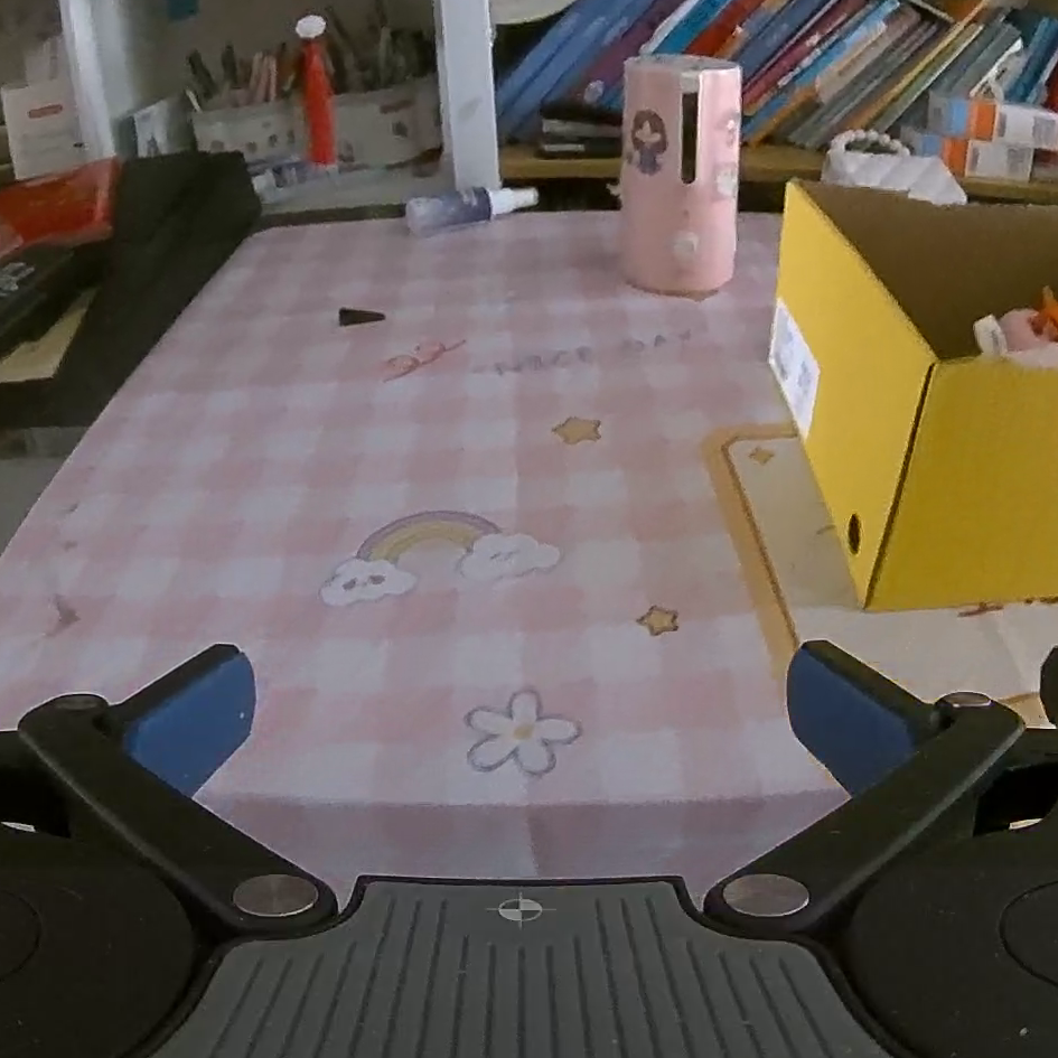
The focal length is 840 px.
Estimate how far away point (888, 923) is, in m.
0.053
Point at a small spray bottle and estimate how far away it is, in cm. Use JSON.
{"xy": [471, 206], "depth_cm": 70.0}
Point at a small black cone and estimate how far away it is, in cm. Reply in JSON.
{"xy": [359, 318], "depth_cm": 56.4}
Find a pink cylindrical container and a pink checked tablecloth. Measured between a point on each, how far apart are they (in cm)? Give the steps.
Pink cylindrical container: pixel (681, 176), depth ≈ 53.2 cm
Pink checked tablecloth: pixel (410, 439), depth ≈ 44.1 cm
Difference in the image plane ≈ 24.2 cm
Depth difference = 53.2 − 44.1 = 9.1 cm
Total distance = √(difference in the image plane² + depth difference²) = √(24.2² + 9.1²) = 25.9 cm
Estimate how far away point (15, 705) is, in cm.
28.9
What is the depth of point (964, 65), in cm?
72.3
